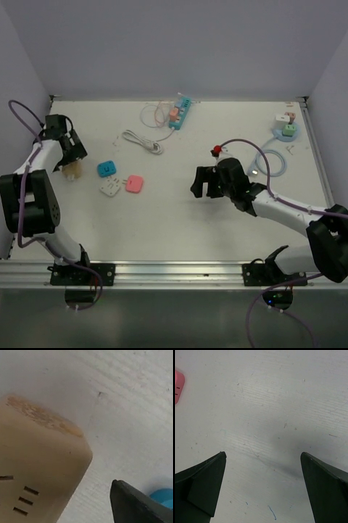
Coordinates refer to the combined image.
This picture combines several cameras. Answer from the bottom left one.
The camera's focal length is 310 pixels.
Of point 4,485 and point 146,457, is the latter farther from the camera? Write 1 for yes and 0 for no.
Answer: 1
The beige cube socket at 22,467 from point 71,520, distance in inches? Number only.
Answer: 3.5
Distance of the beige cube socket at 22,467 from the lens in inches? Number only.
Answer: 5.7
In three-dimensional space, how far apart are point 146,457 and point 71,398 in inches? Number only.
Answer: 2.6
